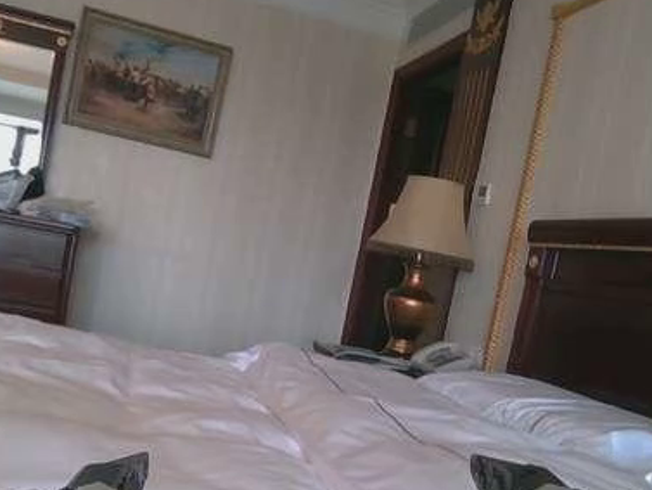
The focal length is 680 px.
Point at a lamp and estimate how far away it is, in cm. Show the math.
Position in the image: (426, 224)
Edge pixels: (411, 175), (426, 327)
Span in the image = √((426 - 411)² + (327 - 175)²) = 153 px
Actual span ≈ 61.0 cm
Distance from the camera = focal length × actual span / span in the image = 680 × 61.0 / 153 = 271.1 cm
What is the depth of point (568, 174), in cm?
230.0
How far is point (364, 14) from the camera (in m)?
3.919
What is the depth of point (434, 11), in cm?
358.2
